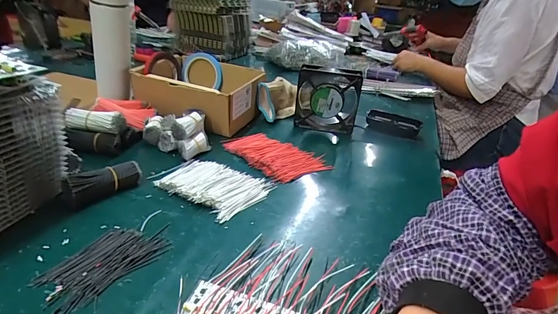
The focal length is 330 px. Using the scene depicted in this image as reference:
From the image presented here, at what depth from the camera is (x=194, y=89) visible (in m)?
0.58

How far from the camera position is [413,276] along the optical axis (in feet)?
0.87

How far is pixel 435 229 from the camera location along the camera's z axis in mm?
313

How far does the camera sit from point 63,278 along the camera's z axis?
12.21 inches

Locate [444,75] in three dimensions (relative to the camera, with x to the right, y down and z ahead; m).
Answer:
(0.540, -0.264, 1.086)

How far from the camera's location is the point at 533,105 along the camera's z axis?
3.327 feet

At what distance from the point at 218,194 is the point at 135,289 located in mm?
153

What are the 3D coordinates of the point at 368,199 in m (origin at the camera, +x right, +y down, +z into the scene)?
(0.128, 0.060, 0.472)

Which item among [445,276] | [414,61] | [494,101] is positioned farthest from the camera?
[414,61]

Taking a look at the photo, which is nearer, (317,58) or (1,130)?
(1,130)

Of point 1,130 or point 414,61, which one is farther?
point 414,61

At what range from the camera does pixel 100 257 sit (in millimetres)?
337

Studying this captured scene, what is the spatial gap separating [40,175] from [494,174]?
49.2 cm

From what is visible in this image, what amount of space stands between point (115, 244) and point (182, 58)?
0.48m

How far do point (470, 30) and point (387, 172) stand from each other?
2.467ft

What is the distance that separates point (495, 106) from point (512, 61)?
0.15 meters

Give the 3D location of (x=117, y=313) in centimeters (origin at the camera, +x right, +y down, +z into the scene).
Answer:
(-13.9, 13.5, 28.6)

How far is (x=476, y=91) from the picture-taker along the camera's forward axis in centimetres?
96.4

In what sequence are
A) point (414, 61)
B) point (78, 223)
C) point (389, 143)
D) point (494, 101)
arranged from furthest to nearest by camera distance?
point (414, 61)
point (494, 101)
point (389, 143)
point (78, 223)

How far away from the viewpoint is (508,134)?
105.0 centimetres

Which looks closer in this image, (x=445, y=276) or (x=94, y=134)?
(x=445, y=276)

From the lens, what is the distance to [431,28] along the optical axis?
119.7cm

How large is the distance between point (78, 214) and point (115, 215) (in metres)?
0.04
